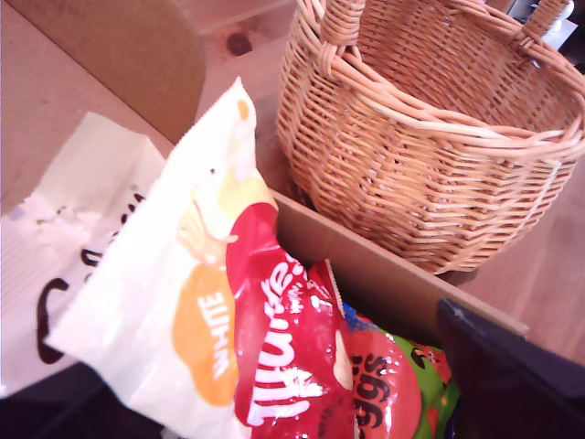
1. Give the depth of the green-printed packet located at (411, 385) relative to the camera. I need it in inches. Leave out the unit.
7.8
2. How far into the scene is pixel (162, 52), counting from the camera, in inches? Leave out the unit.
7.7
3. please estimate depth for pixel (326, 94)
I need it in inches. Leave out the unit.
8.9
